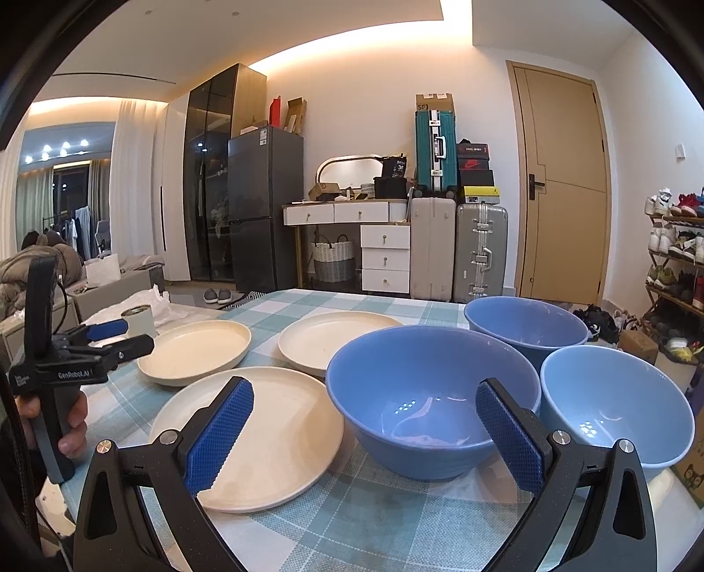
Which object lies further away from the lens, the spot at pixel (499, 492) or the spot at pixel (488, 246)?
That's the spot at pixel (488, 246).
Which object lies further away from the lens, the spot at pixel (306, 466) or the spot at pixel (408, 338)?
That's the spot at pixel (408, 338).
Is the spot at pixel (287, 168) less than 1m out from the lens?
No.
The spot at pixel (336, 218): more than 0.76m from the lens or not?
Yes.
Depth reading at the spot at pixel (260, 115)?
Approximately 2.04m.
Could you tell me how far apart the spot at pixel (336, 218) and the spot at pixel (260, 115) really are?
Somewhere around 1.54m.
